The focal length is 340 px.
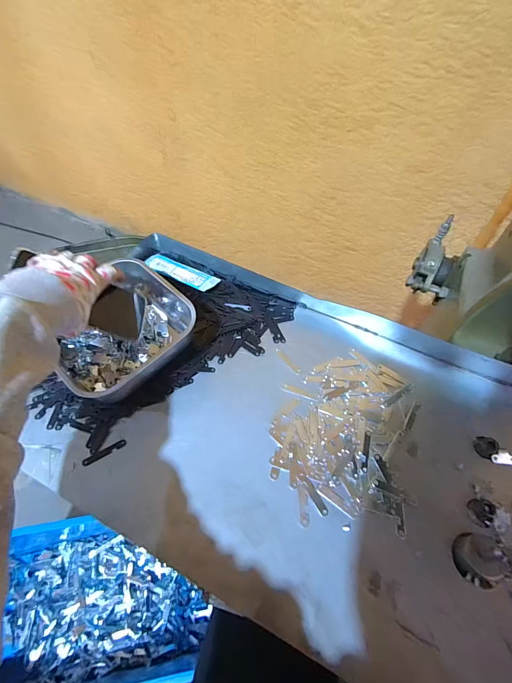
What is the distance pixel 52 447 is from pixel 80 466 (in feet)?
0.153

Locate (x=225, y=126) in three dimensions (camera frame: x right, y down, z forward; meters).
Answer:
(-0.105, -0.751, 1.172)

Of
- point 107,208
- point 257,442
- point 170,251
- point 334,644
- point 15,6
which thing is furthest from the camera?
point 107,208

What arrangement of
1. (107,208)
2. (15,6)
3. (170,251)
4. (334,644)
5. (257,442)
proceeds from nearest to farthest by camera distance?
(334,644), (257,442), (170,251), (15,6), (107,208)

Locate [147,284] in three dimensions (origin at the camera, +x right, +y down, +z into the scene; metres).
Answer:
(-0.167, -0.088, 0.517)

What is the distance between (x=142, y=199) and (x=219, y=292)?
4.331ft

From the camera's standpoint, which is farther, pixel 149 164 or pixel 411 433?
pixel 149 164

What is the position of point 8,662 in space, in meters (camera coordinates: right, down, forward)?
(-0.533, 0.691, 0.723)

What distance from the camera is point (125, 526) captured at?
364 millimetres

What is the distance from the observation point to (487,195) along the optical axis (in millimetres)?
968

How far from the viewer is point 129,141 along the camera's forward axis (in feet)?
4.603

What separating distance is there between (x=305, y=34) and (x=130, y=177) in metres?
0.975

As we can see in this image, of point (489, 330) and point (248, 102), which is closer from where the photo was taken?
point (489, 330)

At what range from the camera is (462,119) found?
0.872m

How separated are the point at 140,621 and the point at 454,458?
74.0 centimetres

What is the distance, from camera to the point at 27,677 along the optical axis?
703 mm

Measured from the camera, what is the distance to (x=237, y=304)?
0.544 m

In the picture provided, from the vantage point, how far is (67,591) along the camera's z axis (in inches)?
30.08

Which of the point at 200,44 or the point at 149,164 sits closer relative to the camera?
the point at 200,44

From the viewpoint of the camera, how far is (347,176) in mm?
1104

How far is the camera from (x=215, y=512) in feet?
1.217

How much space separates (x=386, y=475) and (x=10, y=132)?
2.397 m

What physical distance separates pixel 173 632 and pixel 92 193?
6.329ft
